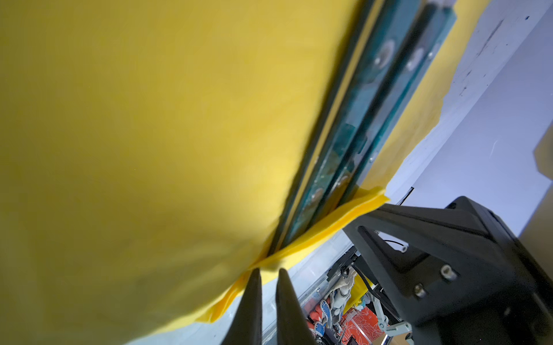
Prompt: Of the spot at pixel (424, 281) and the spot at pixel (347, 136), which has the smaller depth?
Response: spot at pixel (347, 136)

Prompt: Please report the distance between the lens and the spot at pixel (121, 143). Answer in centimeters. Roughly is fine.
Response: 3

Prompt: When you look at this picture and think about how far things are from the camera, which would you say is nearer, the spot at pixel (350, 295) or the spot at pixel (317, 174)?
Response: spot at pixel (317, 174)

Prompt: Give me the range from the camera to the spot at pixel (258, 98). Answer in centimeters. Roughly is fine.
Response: 4

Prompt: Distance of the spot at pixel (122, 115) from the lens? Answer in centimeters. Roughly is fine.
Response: 3

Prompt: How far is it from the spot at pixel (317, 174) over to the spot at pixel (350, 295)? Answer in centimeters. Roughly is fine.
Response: 81

